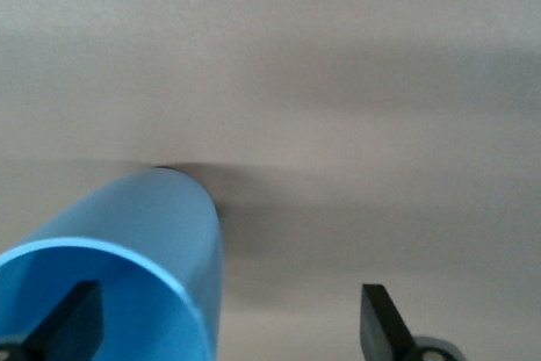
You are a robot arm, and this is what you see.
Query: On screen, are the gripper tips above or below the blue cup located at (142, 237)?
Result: In the camera image, the gripper tips are below the blue cup located at (142, 237).
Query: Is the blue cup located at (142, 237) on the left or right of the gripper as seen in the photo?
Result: Left, judging by the image.
